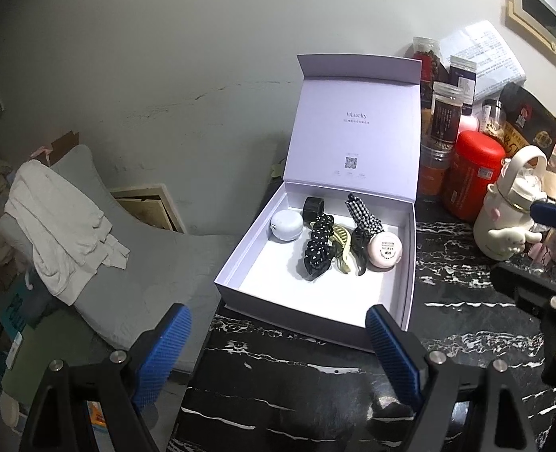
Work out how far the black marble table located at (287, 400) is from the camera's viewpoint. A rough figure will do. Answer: 9 in
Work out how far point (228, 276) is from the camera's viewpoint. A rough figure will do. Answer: 12 in
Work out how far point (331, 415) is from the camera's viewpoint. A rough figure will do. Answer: 8 in
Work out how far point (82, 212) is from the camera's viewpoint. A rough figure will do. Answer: 24 in
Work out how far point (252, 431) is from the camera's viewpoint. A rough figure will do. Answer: 8 in
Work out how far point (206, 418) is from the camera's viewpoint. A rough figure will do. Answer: 8 in
